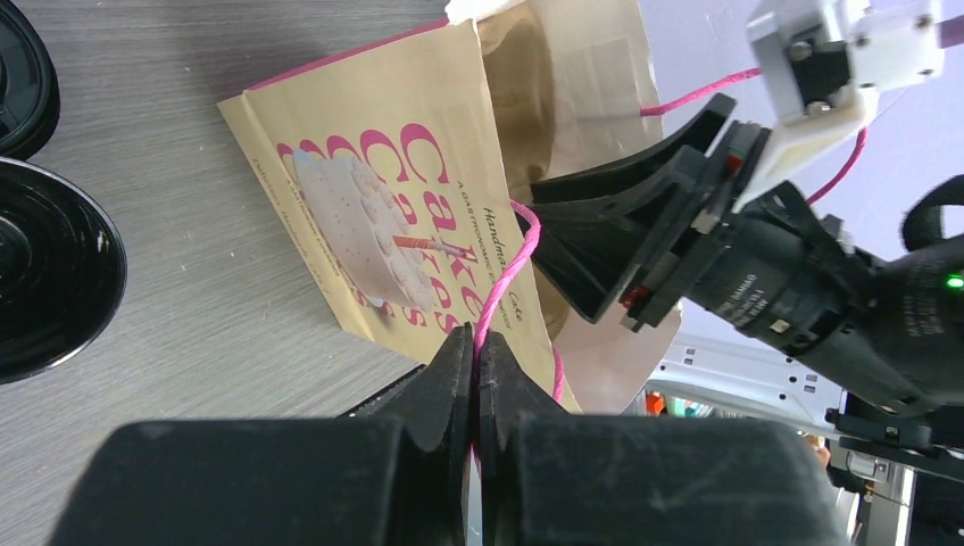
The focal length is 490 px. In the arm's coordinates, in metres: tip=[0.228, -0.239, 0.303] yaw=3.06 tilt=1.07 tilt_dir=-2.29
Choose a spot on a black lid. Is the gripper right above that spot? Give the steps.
Black lid: at (28, 76)
Going straight down, the gripper lands at: (173, 276)
Offset right in the picture ≈ -0.075 m
Offset up in the picture ≈ 0.106 m
Picture right, in the arm's axes = (cos(yaw), sin(yaw)) = (cos(3.06), sin(3.06)) = (-0.997, 0.082)
Picture up, in the arm's axes = (-sin(yaw), cos(yaw)) = (-0.082, -0.997)
Move = offset right × picture right + offset up × picture up = -0.075 × (-0.997, 0.082) + 0.106 × (-0.082, -0.997) = (0.066, -0.112) m
Goal = tip + move = (0.228, -0.239) + (0.066, -0.112) = (0.294, -0.351) m
Distance to move = √(0.066² + (-0.112)²) = 0.130 m
Lined up (within 0.02 m)? 0.130 ≥ 0.02, so no
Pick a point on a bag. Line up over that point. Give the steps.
Bag: at (413, 130)
Going straight down, the gripper lands at: (173, 276)
Offset right in the picture ≈ 0.038 m
Offset up in the picture ≈ 0.076 m
Picture right, in the arm's axes = (cos(yaw), sin(yaw)) = (cos(3.06), sin(3.06)) = (-0.997, 0.082)
Picture up, in the arm's axes = (-sin(yaw), cos(yaw)) = (-0.082, -0.997)
Move = offset right × picture right + offset up × picture up = 0.038 × (-0.997, 0.082) + 0.076 × (-0.082, -0.997) = (-0.044, -0.073) m
Goal = tip + move = (0.228, -0.239) + (-0.044, -0.073) = (0.184, -0.312) m
Distance to move = √((-0.044)² + (-0.073)²) = 0.085 m
Lined up before moving (within 0.02 m)? 0.085 ≥ 0.02, so no
